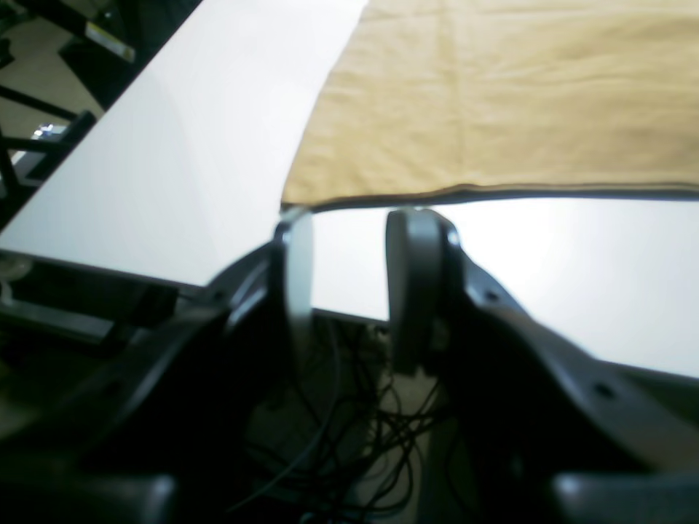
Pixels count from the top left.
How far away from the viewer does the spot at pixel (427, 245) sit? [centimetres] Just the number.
9.2
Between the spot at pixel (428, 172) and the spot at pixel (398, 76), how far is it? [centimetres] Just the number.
9.6
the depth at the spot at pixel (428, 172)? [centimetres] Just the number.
22.1
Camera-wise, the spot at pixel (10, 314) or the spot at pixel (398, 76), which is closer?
spot at pixel (398, 76)
